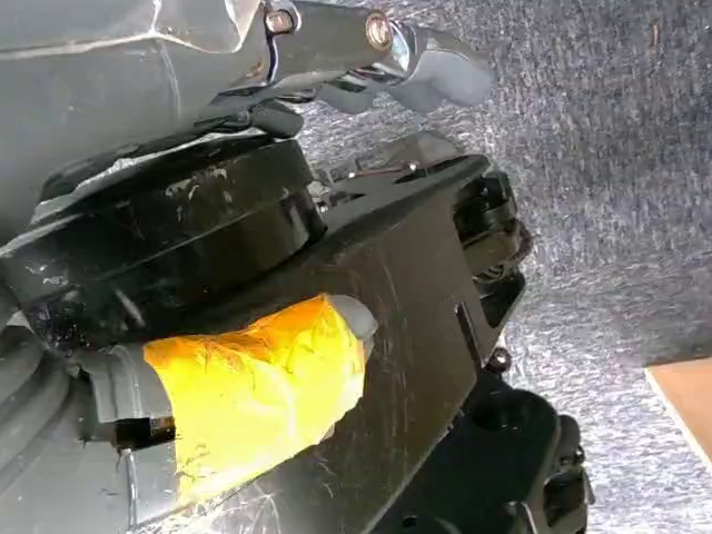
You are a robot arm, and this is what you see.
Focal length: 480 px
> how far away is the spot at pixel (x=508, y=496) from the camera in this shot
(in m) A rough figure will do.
That's 0.34 meters.
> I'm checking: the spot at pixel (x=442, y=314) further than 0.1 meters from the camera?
yes
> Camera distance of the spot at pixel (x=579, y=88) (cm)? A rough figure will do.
Roughly 81 centimeters from the viewpoint.
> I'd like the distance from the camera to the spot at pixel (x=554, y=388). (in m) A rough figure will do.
The depth is 1.03 meters.
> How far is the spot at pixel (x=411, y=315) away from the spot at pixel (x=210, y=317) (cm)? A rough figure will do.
The distance is about 10 centimeters.
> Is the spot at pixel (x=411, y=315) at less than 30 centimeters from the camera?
yes
